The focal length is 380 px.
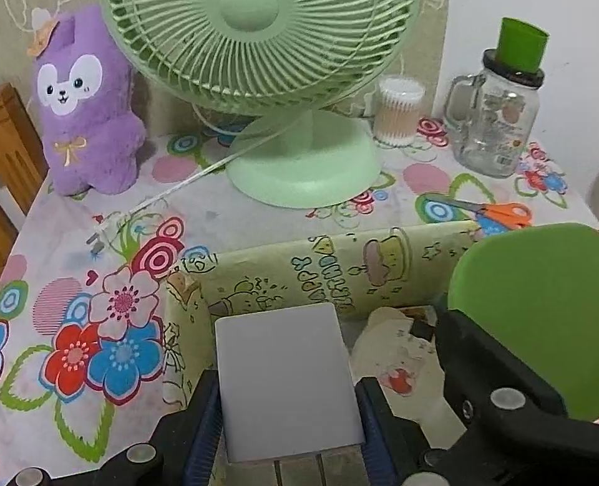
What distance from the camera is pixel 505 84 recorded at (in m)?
0.333

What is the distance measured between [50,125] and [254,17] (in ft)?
0.936

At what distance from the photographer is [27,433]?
8.86 inches

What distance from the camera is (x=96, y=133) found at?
0.358m

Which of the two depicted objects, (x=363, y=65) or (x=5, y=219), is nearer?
(x=363, y=65)

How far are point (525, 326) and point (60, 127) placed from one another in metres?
0.433

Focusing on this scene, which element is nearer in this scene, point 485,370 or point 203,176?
point 485,370

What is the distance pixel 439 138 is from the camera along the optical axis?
0.468 m

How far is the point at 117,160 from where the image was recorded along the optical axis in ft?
1.271

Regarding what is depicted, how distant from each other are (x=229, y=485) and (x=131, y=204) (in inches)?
12.21

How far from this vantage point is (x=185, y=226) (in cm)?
36.9

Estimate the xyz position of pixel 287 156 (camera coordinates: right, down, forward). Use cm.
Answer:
(-1.2, -9.1, 39.9)

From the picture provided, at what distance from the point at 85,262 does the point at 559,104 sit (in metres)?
0.711

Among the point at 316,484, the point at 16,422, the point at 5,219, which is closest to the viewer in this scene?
the point at 316,484

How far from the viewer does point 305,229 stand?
1.185 ft

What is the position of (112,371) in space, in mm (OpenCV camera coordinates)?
(-149, 99, 267)

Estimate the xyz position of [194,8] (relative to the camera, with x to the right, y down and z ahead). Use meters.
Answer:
(-0.061, -0.145, 0.197)

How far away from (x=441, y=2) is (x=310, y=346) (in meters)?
0.470

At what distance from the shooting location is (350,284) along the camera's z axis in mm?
246

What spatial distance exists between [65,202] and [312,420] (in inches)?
17.22

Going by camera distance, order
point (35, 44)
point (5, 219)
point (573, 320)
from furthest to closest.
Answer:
1. point (5, 219)
2. point (35, 44)
3. point (573, 320)

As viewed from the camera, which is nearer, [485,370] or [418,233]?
[485,370]

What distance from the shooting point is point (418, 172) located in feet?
1.373
